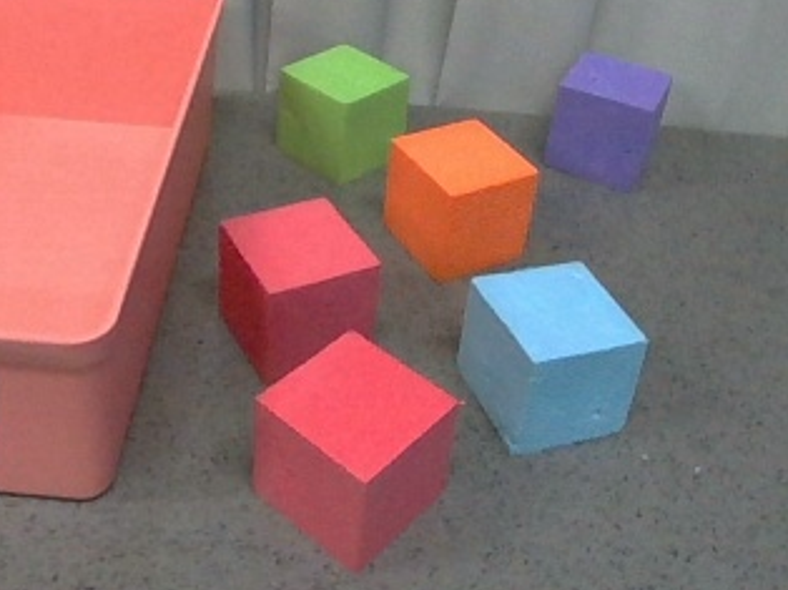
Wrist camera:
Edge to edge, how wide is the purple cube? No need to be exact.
approximately 64 mm
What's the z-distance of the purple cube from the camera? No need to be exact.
approximately 624 mm
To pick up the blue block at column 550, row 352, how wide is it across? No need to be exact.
approximately 89 mm
